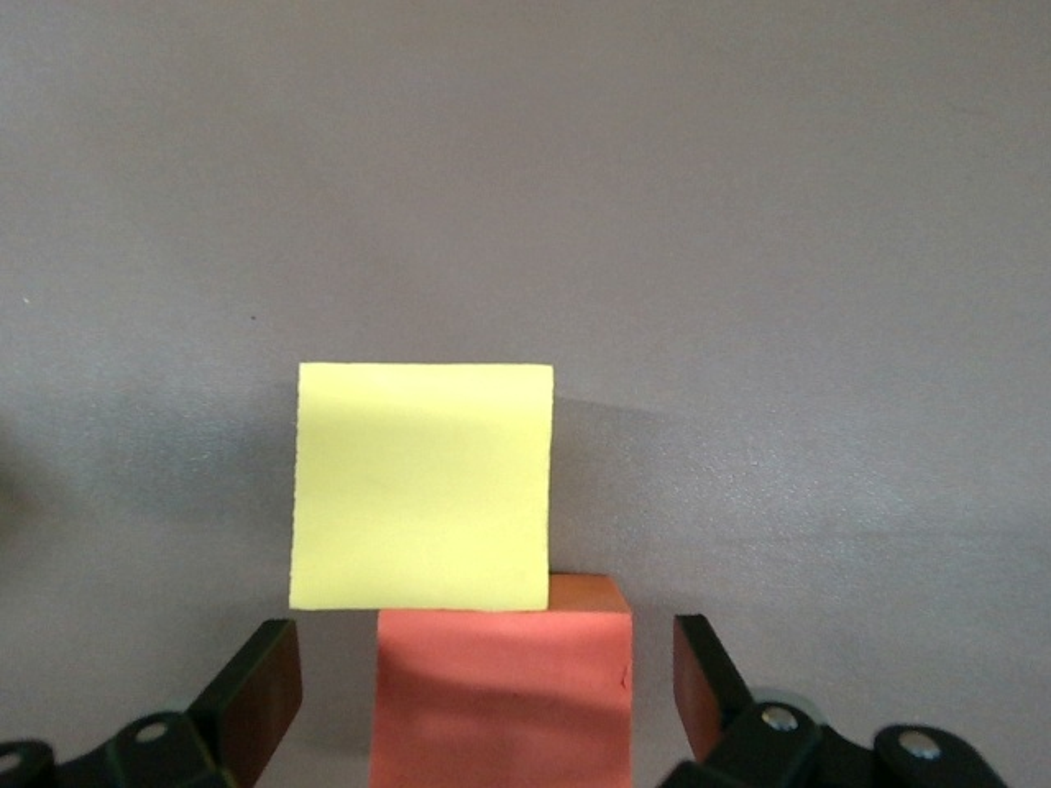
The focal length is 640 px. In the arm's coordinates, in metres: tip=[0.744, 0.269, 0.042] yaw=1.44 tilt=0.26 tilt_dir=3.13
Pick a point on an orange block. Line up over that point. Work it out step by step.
Orange block: pixel (490, 698)
Where the gripper would land: (487, 628)
Gap right in the picture ≈ 0.003 m
Gap up in the picture ≈ -0.013 m
Picture right, in the arm's axes = (cos(yaw), sin(yaw)) = (cos(1.44), sin(1.44)) = (0.130, 0.991)
Picture up, in the arm's axes = (-sin(yaw), cos(yaw)) = (-0.991, 0.130)
Move = gap right × picture right + gap up × picture up = 0.003 × (0.130, 0.991) + (-0.013) × (-0.991, 0.130) = (0.013, 0.001) m
Target = tip + move = (0.744, 0.269) + (0.013, 0.001) = (0.757, 0.270) m
Distance to move = √(0.013² + 0.001²) = 0.013 m
Lined up before the move (within 0.02 m)? 0.013 < 0.02, so yes
